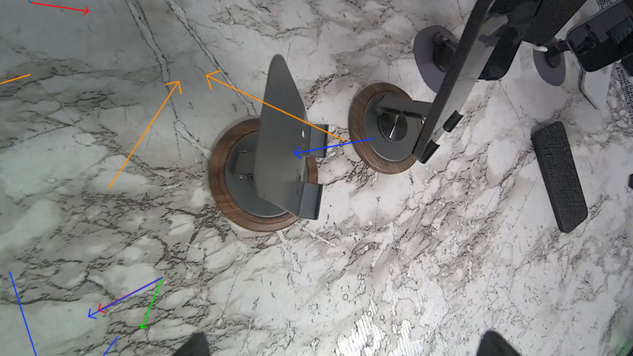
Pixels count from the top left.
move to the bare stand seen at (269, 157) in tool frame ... 3.3 cm left, 2.7 cm up, 7.7 cm forward.
